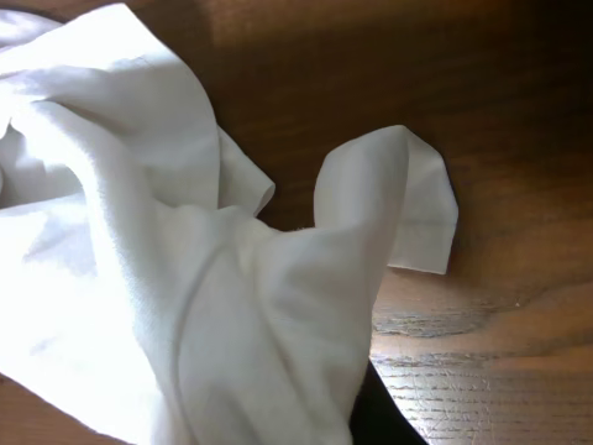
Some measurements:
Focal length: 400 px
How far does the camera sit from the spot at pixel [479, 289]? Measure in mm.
162 millimeters

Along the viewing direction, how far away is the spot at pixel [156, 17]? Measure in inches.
8.2 inches

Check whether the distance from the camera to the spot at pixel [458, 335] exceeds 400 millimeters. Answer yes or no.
No

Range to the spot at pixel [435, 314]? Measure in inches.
6.7 inches

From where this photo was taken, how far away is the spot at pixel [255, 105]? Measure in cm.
19.3 centimeters

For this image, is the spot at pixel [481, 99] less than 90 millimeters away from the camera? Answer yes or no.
No

